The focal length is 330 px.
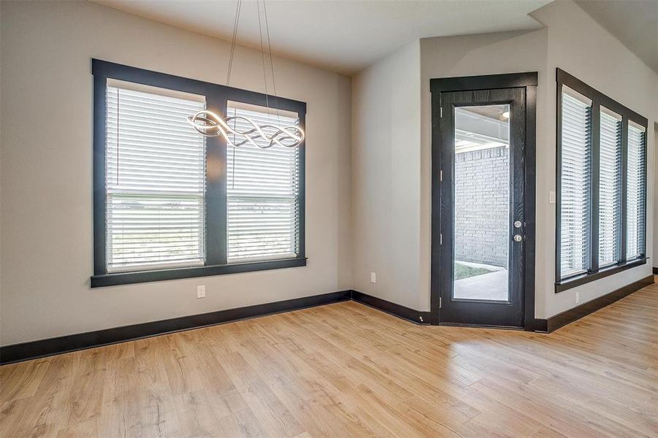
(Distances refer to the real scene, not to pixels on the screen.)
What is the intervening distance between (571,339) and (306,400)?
2.60 metres

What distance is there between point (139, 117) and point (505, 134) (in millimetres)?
3606

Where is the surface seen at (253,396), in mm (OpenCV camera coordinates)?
(-495, 1166, 2191)

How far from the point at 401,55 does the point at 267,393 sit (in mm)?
3572

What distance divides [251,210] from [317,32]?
2007mm

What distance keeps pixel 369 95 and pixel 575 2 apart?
2.28m

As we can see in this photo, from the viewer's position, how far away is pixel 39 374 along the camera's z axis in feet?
8.00

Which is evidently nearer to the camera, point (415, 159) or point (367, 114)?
point (415, 159)

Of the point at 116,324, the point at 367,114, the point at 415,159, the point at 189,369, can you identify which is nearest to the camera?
the point at 189,369

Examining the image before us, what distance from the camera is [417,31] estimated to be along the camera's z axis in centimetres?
335

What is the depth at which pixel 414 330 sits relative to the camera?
11.1ft

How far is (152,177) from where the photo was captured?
321cm

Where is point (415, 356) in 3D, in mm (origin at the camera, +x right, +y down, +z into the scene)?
(717, 1145, 2768)

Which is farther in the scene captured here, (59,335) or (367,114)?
(367,114)

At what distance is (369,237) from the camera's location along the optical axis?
4.27m

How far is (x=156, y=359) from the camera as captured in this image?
2.71 meters

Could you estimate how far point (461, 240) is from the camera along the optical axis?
3502mm

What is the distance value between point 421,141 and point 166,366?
3.13m

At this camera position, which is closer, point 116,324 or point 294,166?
point 116,324

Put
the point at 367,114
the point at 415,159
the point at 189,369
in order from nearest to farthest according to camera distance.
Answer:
the point at 189,369 → the point at 415,159 → the point at 367,114

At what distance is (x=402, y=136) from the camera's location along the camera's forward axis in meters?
3.74

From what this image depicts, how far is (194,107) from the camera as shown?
11.2ft

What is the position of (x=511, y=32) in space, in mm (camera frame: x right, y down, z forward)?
(1816, -1856, 3311)
